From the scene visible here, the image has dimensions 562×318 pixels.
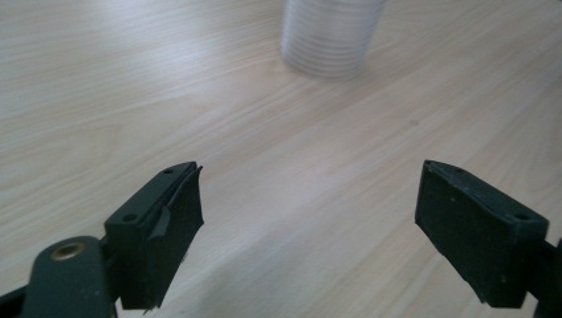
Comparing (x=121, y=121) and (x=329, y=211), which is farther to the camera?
(x=121, y=121)

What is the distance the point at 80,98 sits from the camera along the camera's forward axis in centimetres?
18.6

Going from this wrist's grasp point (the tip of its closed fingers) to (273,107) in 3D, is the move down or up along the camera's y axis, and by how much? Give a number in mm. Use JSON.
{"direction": "up", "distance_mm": 43}

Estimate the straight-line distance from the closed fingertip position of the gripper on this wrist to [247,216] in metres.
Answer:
0.05

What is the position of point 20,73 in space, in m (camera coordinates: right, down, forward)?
(-0.176, -0.058, 0.193)

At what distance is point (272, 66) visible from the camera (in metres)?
0.23

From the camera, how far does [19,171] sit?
0.15 metres

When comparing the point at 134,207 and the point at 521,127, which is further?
the point at 521,127

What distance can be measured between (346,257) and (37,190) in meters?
0.16

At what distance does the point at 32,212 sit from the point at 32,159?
0.112 ft

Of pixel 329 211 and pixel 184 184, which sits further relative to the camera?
pixel 329 211

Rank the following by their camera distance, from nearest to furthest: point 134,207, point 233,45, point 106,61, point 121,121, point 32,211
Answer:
1. point 134,207
2. point 32,211
3. point 121,121
4. point 106,61
5. point 233,45

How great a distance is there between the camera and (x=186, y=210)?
8.6 centimetres

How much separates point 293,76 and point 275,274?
15.1 centimetres

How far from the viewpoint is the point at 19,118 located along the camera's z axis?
0.561 feet

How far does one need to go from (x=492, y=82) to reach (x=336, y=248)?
0.23 m

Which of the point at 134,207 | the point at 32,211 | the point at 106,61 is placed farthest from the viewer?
the point at 106,61

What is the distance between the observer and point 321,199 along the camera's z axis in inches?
6.39

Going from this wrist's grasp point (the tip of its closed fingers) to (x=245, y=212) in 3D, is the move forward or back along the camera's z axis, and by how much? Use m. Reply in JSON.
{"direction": "forward", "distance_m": 0.039}

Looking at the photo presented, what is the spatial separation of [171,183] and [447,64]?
27.7cm

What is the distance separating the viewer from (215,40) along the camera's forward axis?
0.24 meters

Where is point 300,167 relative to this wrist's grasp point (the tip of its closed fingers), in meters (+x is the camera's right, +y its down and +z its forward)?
(0.002, -0.002, 0.060)

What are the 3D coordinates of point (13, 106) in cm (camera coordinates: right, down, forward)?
(-16.5, -3.2, 17.6)

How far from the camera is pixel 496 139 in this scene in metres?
0.21

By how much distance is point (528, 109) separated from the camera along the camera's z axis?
0.779 ft

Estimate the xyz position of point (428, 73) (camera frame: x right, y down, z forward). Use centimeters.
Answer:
(12.9, -7.5, 25.1)

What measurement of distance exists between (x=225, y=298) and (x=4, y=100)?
185mm
